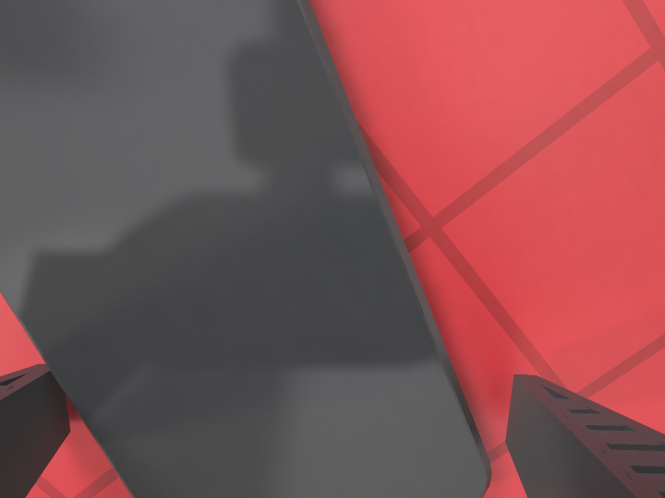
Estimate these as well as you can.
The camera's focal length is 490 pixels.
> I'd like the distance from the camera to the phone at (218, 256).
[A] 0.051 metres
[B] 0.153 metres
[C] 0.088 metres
C
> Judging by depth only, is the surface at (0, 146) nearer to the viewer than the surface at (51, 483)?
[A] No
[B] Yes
B
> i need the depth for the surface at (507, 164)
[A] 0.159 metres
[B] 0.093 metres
B
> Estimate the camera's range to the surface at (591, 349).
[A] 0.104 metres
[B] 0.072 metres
A
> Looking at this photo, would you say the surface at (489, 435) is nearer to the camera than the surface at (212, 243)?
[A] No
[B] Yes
A
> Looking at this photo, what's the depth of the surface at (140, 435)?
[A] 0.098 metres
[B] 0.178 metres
A
